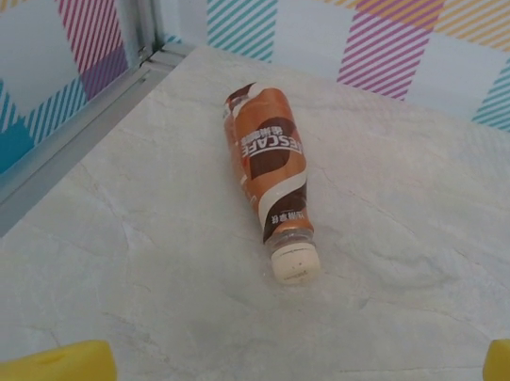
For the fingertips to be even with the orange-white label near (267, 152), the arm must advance 20 cm.
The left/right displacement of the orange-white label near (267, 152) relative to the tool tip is 2 cm left.
